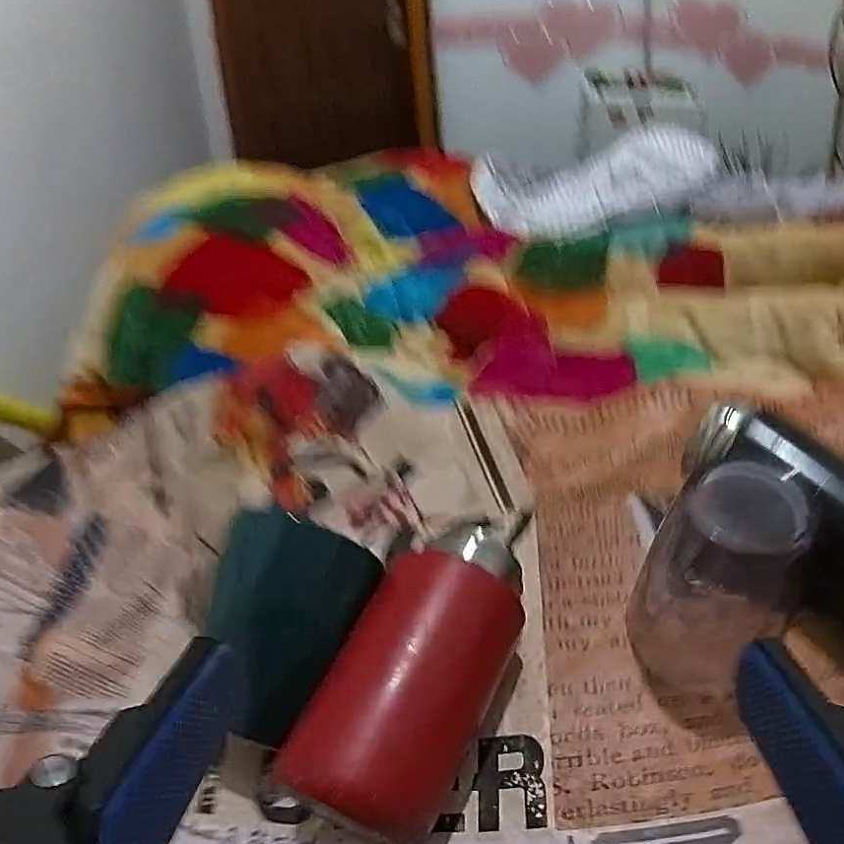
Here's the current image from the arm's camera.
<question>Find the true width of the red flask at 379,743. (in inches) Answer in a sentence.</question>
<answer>Edge to edge, the red flask at 379,743 spans 2.3 in.</answer>
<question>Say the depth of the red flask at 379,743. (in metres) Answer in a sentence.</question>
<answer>The red flask at 379,743 lies at roughly 0.186 m from the camera.</answer>
